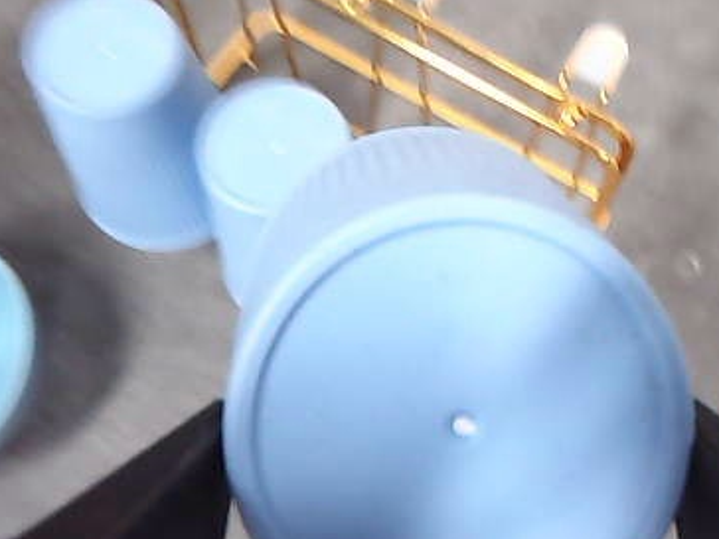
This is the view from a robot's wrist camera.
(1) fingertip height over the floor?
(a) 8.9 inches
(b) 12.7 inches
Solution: (b)
